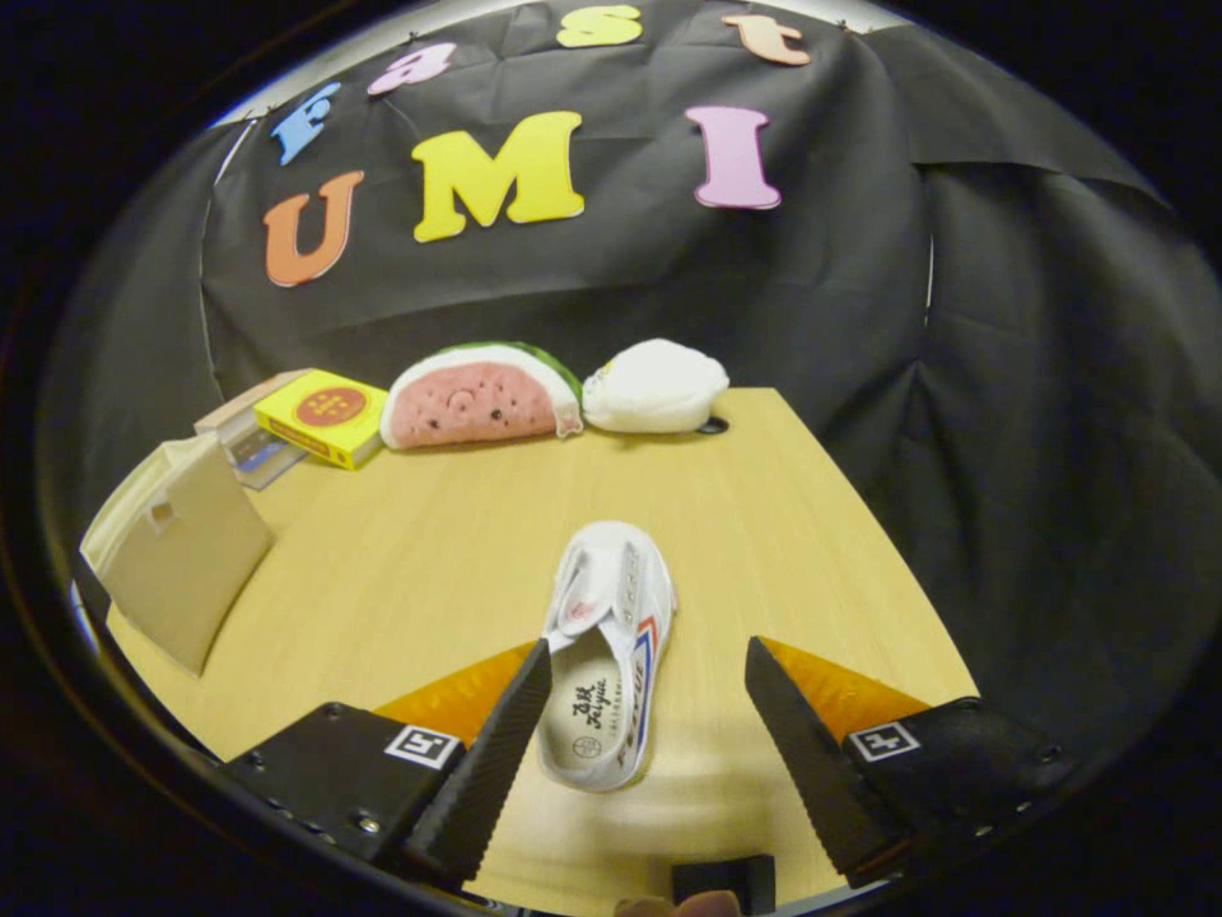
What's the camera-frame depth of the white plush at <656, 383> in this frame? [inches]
19.3 inches

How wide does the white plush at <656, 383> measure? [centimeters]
19.1 centimeters

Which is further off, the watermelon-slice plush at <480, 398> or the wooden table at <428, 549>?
the watermelon-slice plush

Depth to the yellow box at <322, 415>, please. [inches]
19.2 inches

